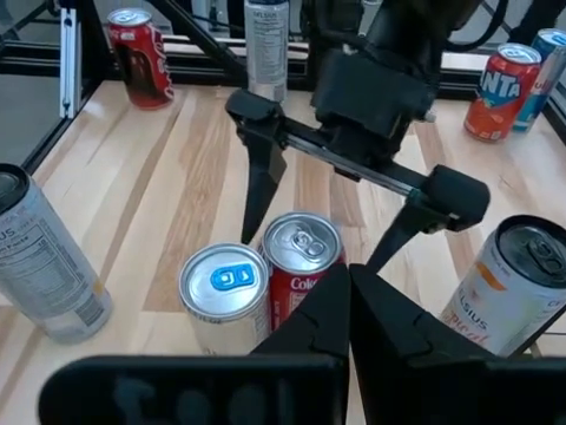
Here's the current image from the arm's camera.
farther from camera (pixel (x=206, y=133) vs pixel (x=280, y=175)) ... Pixel (x=206, y=133)
est. distance pixel (x=19, y=183) to pixel (x=11, y=403) ... 18.0 centimetres
camera depth of pixel (x=469, y=332) ... 26.0 centimetres
viewer distance to pixel (x=189, y=295) ... 22.6 centimetres
camera-to-pixel (x=19, y=183) distance ... 25.7 centimetres
farther from camera (pixel (x=376, y=321) vs pixel (x=11, y=403)) ... Pixel (x=11, y=403)
